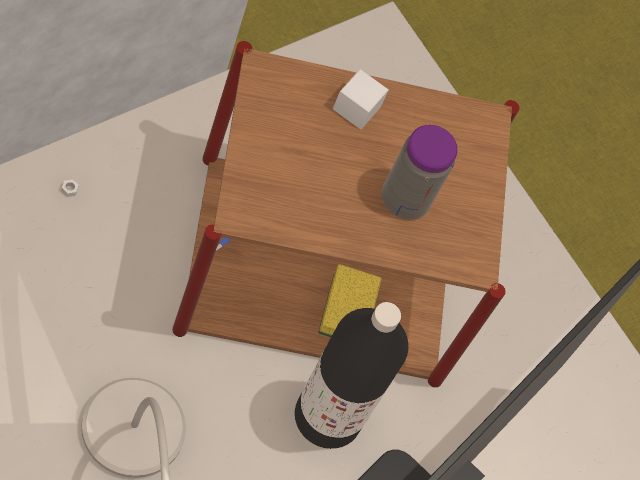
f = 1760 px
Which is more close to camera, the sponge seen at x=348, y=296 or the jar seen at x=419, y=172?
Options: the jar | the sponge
the jar
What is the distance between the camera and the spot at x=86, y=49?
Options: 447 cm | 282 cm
282 cm
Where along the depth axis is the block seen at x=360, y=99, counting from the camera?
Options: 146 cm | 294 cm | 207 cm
207 cm
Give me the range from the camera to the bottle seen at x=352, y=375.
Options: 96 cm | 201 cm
201 cm
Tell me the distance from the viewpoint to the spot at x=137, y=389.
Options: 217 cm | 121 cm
217 cm
